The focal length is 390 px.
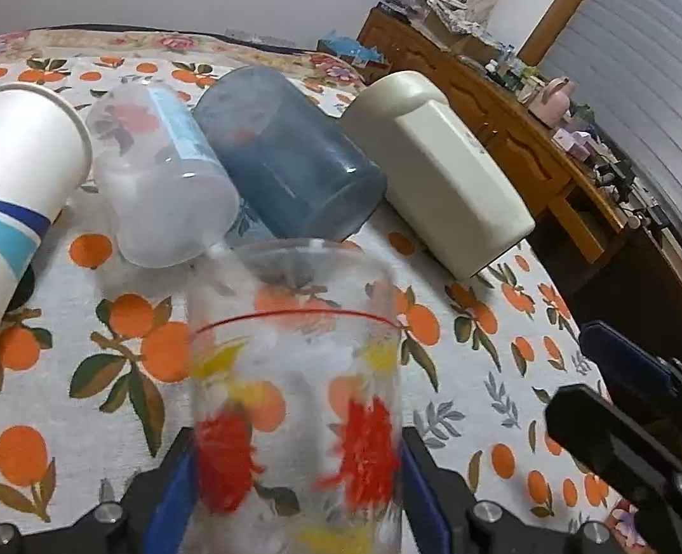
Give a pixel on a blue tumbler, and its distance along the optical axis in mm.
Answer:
[293,155], 175 mm

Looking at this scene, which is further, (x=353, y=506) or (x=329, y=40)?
(x=329, y=40)

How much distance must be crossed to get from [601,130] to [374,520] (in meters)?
2.001

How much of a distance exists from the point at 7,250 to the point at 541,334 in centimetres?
34.5

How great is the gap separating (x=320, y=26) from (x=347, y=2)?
0.228 metres

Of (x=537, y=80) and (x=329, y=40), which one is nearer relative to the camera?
(x=537, y=80)

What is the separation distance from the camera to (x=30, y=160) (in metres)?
0.105

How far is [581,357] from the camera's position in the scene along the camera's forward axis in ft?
0.998

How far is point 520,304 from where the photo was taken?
0.985ft

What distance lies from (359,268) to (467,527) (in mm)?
66

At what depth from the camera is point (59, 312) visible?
128mm

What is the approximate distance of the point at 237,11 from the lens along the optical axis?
1.723m

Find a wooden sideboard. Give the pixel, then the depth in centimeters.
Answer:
(528,123), 129.8 centimeters

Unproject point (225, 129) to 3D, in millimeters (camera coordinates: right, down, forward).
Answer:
(-57, -77, 184)

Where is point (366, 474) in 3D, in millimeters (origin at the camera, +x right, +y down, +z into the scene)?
(7, 46, 84)

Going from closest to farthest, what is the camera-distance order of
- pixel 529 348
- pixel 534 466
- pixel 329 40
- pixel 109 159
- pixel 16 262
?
pixel 16 262
pixel 109 159
pixel 534 466
pixel 529 348
pixel 329 40

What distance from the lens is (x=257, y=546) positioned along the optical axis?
0.072m

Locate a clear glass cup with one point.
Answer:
(296, 441)

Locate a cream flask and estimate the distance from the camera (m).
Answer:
(439, 167), 0.230 m

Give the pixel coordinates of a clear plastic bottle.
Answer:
(160, 174)

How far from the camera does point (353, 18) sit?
200.7 cm

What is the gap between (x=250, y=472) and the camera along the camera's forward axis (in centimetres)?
7.9
